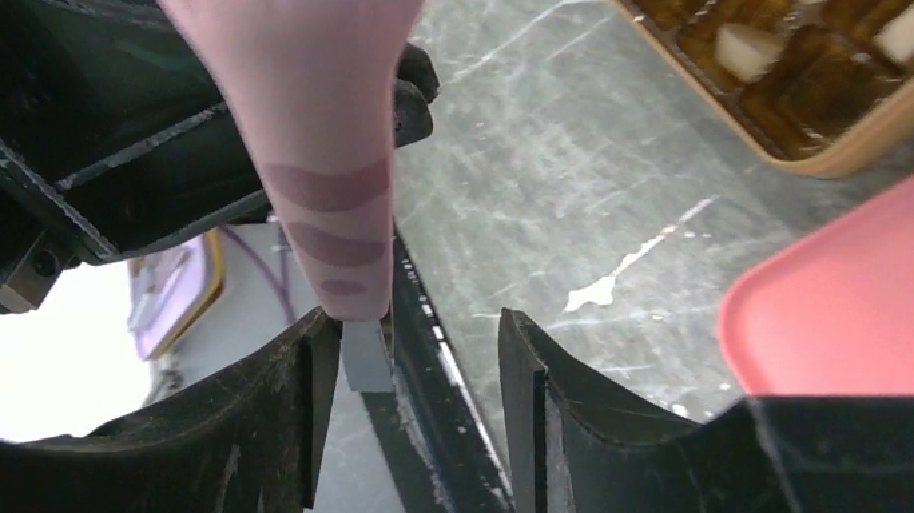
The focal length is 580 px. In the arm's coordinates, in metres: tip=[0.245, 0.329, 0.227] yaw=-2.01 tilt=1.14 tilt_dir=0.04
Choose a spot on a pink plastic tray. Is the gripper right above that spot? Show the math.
Pink plastic tray: at (859, 317)
Where the gripper would land: (421, 321)
Gap right in the picture ≈ 0.057 m
Gap up in the picture ≈ -0.005 m
Picture right, in the arm's axes = (cos(yaw), sin(yaw)) = (cos(-2.01), sin(-2.01)) = (-0.425, -0.905)
Picture up, in the arm's axes = (-sin(yaw), cos(yaw)) = (0.905, -0.425)
Move = gap right · picture right + gap up · picture up = 0.057 · (-0.425, -0.905) + (-0.005) · (0.905, -0.425) = (-0.029, -0.049) m
New position = tip + move = (0.245, 0.329) + (-0.029, -0.049) = (0.216, 0.280) m
Distance to move = √((-0.029)² + (-0.049)²) = 0.057 m
Lined up (within 0.02 m)? 0.057 ≥ 0.02, so no
